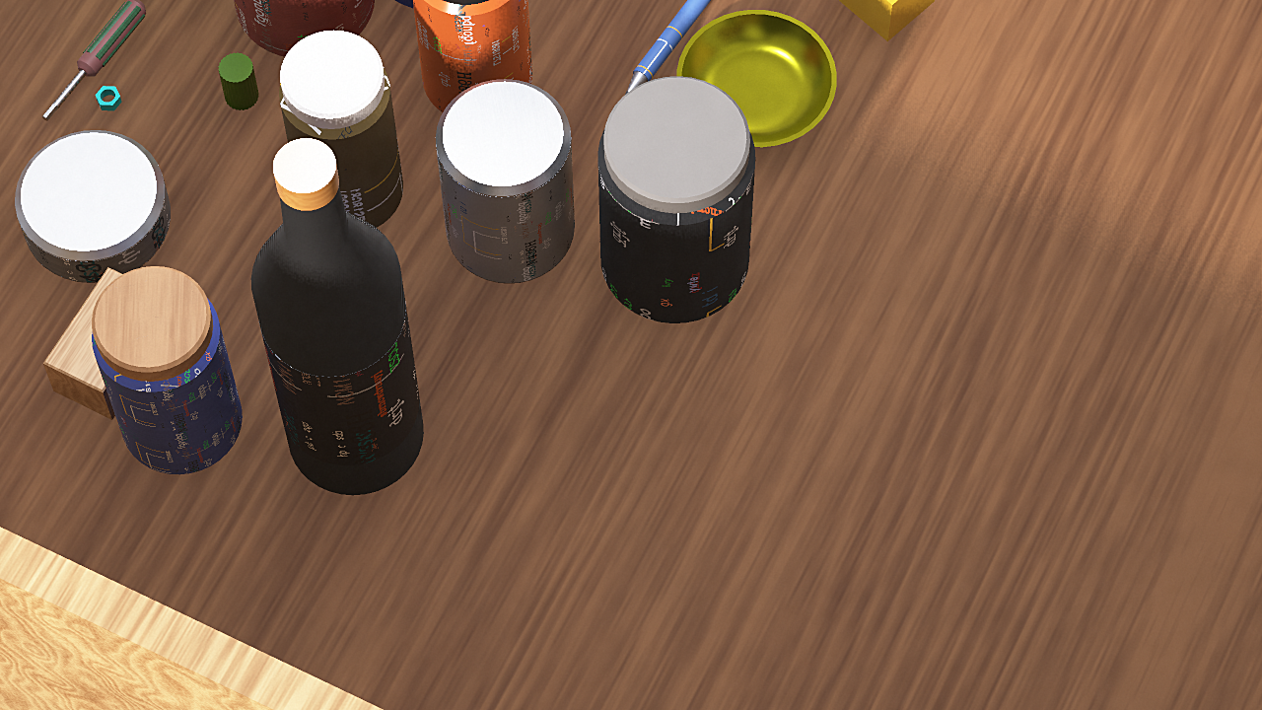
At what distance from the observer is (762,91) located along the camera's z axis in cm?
188.8

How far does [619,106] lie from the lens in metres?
1.724

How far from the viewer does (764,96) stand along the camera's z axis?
1.886m

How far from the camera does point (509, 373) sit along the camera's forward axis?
5.943 ft

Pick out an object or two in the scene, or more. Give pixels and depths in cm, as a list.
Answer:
- nut [108, 92]: 189.0 cm
- jar [346, 117]: 173.4 cm

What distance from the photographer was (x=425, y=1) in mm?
1777

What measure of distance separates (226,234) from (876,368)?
1.250ft

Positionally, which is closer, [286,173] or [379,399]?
[286,173]

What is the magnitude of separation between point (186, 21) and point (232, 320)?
204 mm

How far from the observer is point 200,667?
132.7 centimetres

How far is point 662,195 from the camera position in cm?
169.9

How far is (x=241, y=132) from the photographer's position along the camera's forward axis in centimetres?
188.1

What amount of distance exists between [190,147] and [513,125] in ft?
0.747

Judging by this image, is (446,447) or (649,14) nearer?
(446,447)

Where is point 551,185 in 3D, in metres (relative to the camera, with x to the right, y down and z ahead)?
(-0.043, -0.092, 1.753)

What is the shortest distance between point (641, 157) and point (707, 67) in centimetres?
19.8

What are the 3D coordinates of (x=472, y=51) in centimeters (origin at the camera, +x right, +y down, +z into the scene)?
(-8.9, -17.0, 180.6)

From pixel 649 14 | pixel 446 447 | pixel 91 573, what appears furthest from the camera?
pixel 649 14
